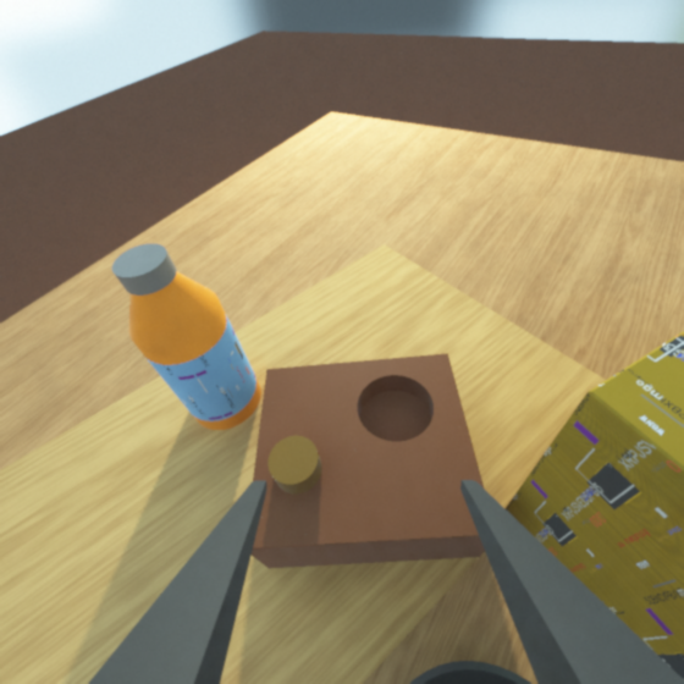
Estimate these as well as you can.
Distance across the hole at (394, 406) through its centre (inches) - 1.9 inches
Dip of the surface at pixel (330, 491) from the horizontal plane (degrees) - 0°
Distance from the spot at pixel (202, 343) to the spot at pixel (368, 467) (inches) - 4.9 inches
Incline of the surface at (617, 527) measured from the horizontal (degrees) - 90°
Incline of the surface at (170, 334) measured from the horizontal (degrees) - 61°
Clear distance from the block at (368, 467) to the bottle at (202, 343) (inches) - 0.8 inches
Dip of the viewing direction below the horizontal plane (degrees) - 49°
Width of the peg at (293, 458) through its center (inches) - 1.1 inches
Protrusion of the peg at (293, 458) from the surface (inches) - 0.6 inches
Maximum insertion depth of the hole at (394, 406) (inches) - 0.8 inches
